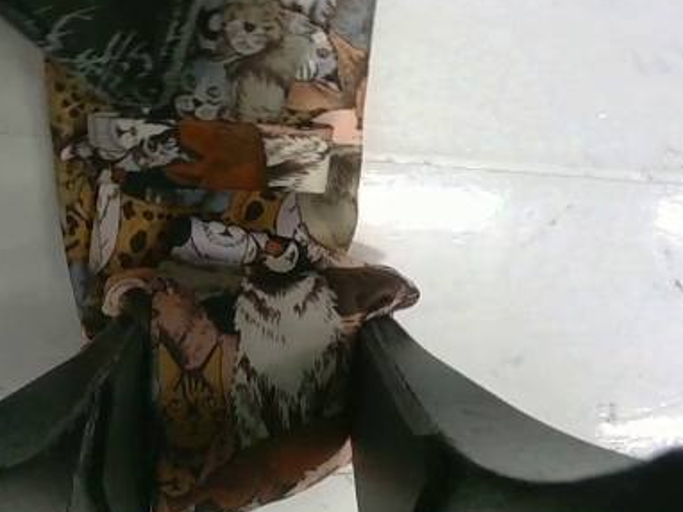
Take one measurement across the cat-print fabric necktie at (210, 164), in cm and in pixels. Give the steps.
Real span ≈ 6.1 cm
Edges: (55, 170), (359, 160)
Apparent span = √((359 − 55)² + (170 − 160)²) = 304 px
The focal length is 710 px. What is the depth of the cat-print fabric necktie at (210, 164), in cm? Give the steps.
Depth = focal length × real span ÷ apparent span = 710 × 6.1 ÷ 304 = 14.2 cm
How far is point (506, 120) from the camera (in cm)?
15.5
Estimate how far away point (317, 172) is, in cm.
14.0
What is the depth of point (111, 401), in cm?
9.2
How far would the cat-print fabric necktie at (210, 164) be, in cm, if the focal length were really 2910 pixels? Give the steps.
Depth = focal length × real span ÷ apparent span = 2910 × 6.1 ÷ 304 = 58.4 cm
